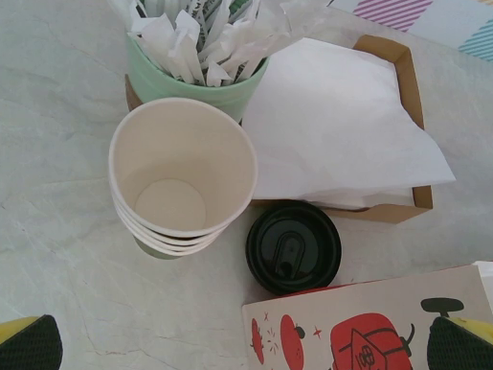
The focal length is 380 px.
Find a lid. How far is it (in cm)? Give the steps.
Pixel: (292, 252)
Endpoints: (246, 255), (338, 236)
Span in pixels = sqrt((338 - 246)^2 + (255 - 236)^2) = 94 px
Real span ≈ 9.2 cm
Depth = focal length * real span / span in pixels = 380 * 9.2 / 94 = 37.2 cm
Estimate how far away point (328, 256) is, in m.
0.366
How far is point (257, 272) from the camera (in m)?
0.349
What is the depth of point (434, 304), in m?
0.138
